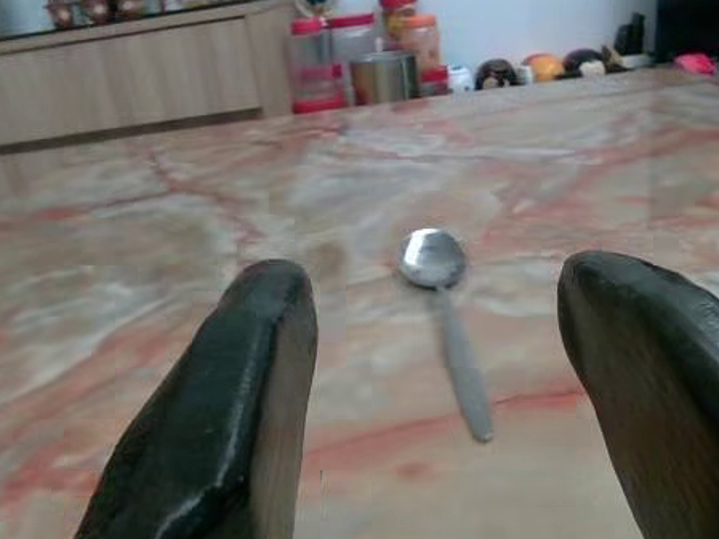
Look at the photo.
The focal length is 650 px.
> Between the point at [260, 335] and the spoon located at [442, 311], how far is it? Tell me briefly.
roughly 27.6 cm
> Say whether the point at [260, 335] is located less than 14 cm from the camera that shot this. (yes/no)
yes
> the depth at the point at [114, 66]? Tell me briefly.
It's about 100.3 cm away.
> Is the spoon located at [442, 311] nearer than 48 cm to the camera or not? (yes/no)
yes
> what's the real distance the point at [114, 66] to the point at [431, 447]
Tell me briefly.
I'd say 94.4 cm.
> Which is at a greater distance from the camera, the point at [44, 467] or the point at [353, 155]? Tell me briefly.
The point at [353, 155] is further away.
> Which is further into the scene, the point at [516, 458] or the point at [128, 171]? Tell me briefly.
I think the point at [128, 171].
